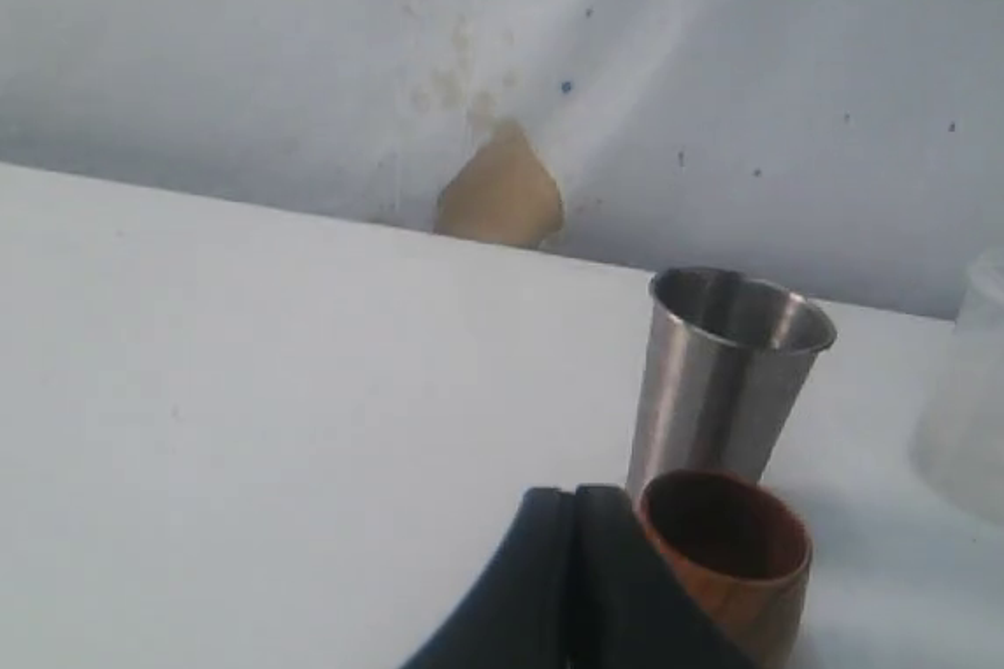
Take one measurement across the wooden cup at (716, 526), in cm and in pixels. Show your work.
Actual size ≈ 7.2 cm
Opposite edges: (669, 474), (799, 616)
Size in pixels = √((799 - 669)² + (616 - 474)²) = 193 px
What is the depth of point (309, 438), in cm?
45.5
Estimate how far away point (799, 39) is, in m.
0.72
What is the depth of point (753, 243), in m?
0.80
